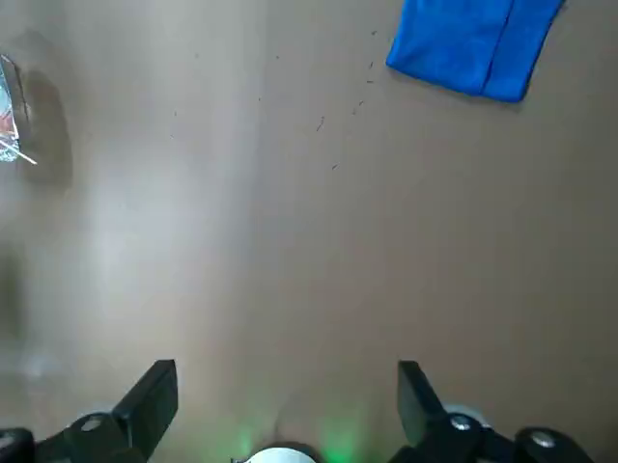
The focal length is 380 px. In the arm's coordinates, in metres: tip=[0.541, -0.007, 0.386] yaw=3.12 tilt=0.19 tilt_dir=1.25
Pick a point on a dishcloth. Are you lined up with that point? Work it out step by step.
Dishcloth: at (473, 43)
Where the gripper would land: (320, 192)
Gap right in the picture: about 0.182 m
Gap up in the picture: about 0.183 m
Picture right, in the arm's axes = (cos(yaw), sin(yaw)) = (cos(3.12), sin(3.12)) = (-1.000, 0.022)
Picture up, in the arm's axes = (-sin(yaw), cos(yaw)) = (-0.022, -1.000)
Move = gap right * picture right + gap up * picture up = 0.182 * (-1.000, 0.022) + 0.183 * (-0.022, -1.000) = (-0.186, -0.179) m
New position = tip + move = (0.541, -0.007) + (-0.186, -0.179) = (0.355, -0.186) m
Distance to move = sqrt((-0.186)^2 + (-0.179)^2) = 0.258 m
Lined up (within 0.02 m)? 0.258 >= 0.02, so no
